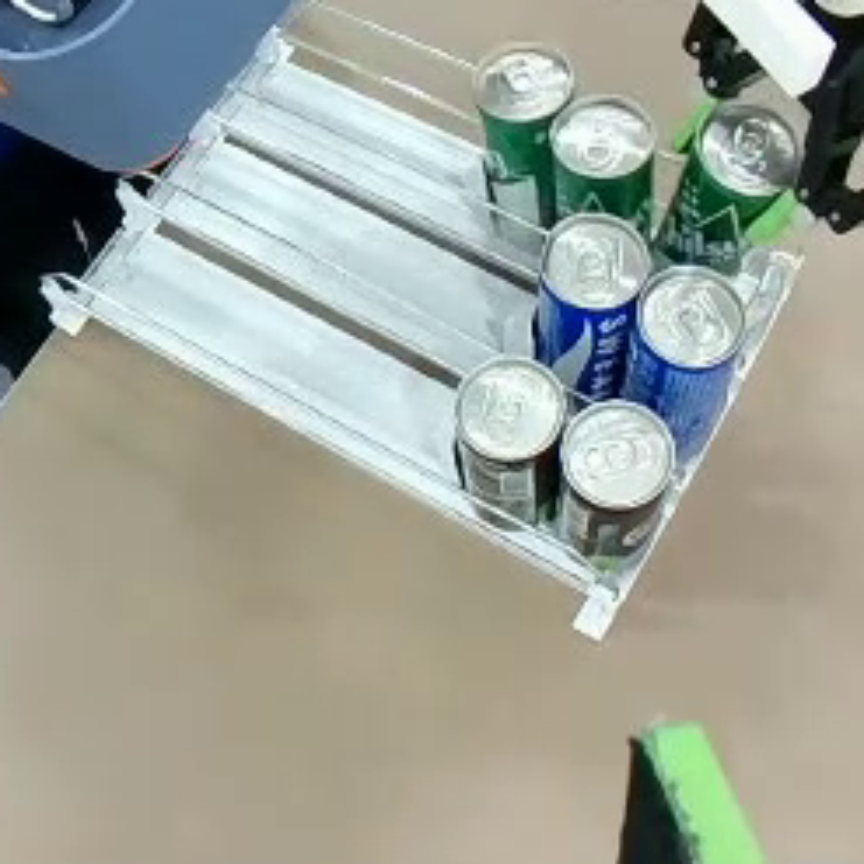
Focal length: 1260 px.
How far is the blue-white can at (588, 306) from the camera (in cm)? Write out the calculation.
Physical span ~ 4.3 cm
Endpoints: (540, 296), (629, 316)
Span in the image = sqrt((629 - 540)**2 + (316 - 296)**2) = 91 px
Distance = focal length * physical span / span in the image = 1260 * 4.3 / 91 = 59.5 cm
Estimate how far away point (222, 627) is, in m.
0.68
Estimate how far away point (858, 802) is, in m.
0.58
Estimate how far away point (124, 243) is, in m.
0.78
